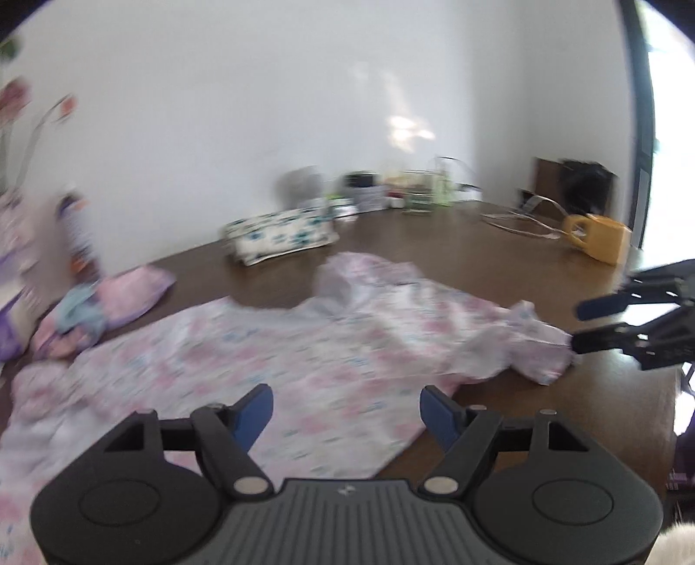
Q1. Estimate the camera's range to the yellow mug near <598, 237>. Report lengths in inches. Answer in a sentence.
A1. The z-distance from the camera to the yellow mug near <598, 237> is 19.2 in.

Q2. Give me the direct distance from the spot at pixel <552, 367> to the yellow mug near <598, 237>. Report lengths in inches. Answer in a sentence.
A2. The yellow mug near <598, 237> lies at a distance from the spot at pixel <552, 367> of about 17.8 in.

Q3. From where this photo was taken, how far away is the spot at pixel <561, 530>, in inches? Answer in a sentence.
A3. The distance between the lens and the spot at pixel <561, 530> is 1.5 in.

